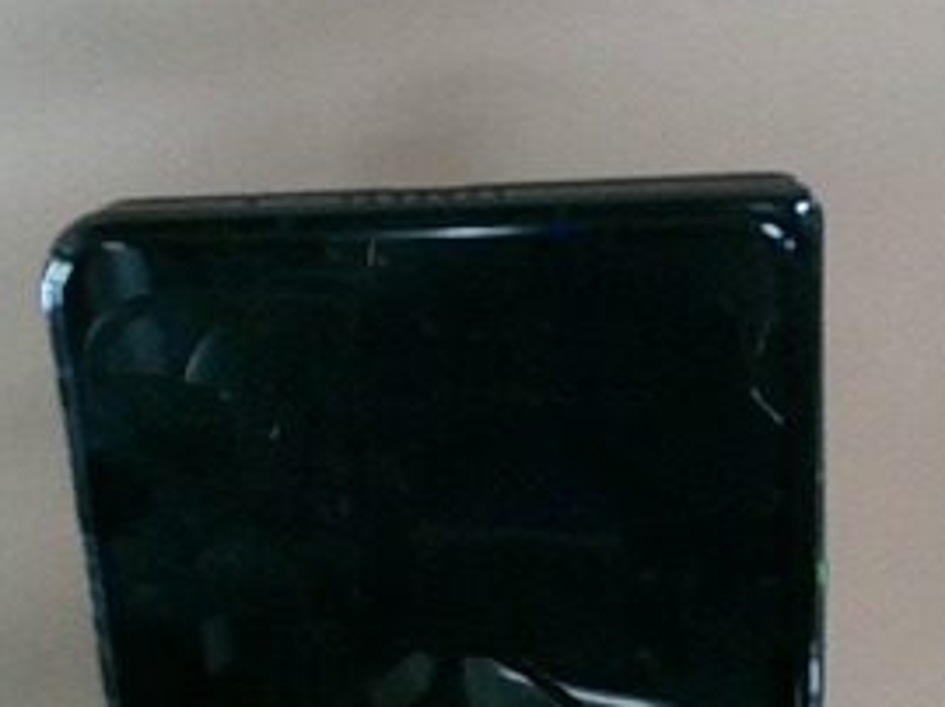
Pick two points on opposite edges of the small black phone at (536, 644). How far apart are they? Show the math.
Actual size ≈ 7.0 cm
Edge pixels: (102, 652), (819, 639)
Size in the image = sqrt((819 - 102)^2 + (652 - 639)^2) = 717 px
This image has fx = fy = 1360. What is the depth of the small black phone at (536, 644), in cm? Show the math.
Distance from the camera = focal length * actual size / size in the image = 1360 * 7.0 / 717 = 13.3 cm
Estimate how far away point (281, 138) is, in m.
0.267
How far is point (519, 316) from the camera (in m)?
0.121
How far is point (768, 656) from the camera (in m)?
0.129
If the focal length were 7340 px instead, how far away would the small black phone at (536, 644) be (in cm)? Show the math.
Distance from the camera = focal length * actual size / size in the image = 7340 * 7.0 / 717 = 71.7 cm
